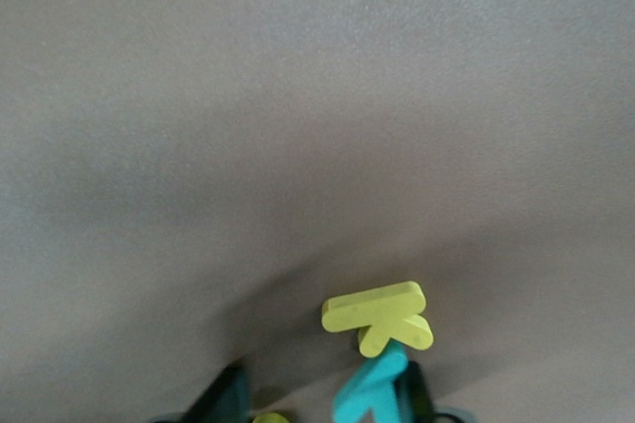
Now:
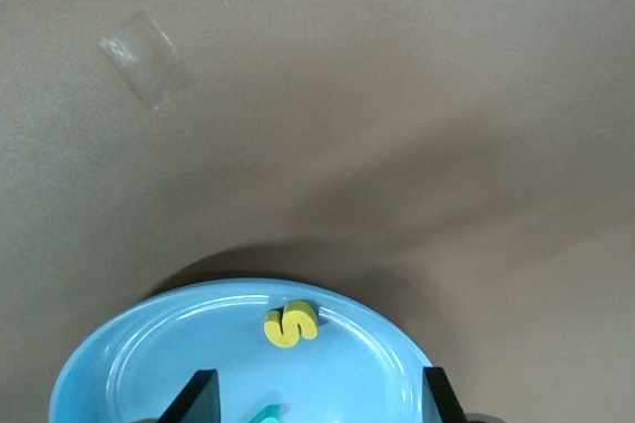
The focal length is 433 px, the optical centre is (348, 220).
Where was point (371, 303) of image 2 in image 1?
out of view
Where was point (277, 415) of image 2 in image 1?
out of view
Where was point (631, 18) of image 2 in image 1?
[161, 84]
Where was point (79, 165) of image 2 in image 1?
out of view
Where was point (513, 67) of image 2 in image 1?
[19, 159]
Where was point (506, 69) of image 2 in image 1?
[11, 162]
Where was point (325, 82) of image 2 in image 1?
out of view
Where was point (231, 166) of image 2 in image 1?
out of view
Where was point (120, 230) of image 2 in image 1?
out of view
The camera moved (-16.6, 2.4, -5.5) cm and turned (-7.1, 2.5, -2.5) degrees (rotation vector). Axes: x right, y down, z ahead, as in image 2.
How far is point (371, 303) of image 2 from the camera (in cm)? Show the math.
Match in image 1: out of view, so can't triangulate
Depth ≈ 21.6 cm
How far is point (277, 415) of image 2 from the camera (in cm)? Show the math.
Match in image 1: out of view, so can't triangulate
Depth ≈ 23.1 cm
